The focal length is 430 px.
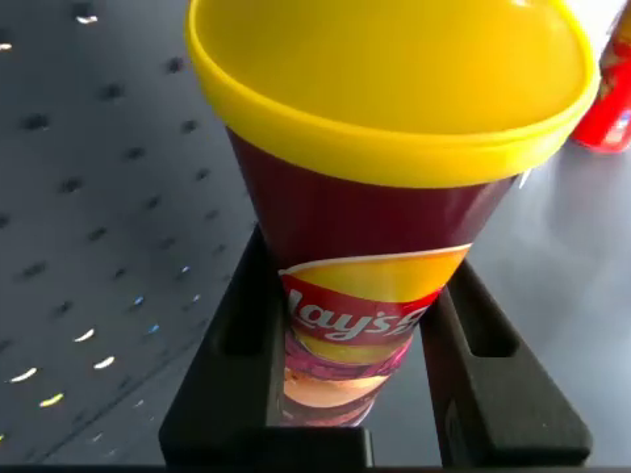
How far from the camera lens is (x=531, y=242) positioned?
383 millimetres

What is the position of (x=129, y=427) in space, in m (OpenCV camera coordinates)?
(-0.120, 0.123, 0.276)

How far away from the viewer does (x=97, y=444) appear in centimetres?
26.6

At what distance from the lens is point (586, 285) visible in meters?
0.35

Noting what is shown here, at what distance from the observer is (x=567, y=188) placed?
1.436ft

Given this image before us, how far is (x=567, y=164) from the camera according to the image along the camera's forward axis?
1.527ft

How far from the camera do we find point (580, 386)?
285 mm

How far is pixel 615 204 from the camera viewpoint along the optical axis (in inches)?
16.50

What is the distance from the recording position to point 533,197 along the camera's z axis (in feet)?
1.41

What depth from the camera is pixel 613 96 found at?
1.342ft

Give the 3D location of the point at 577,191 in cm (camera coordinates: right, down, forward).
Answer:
(26.6, -4.6, 43.4)
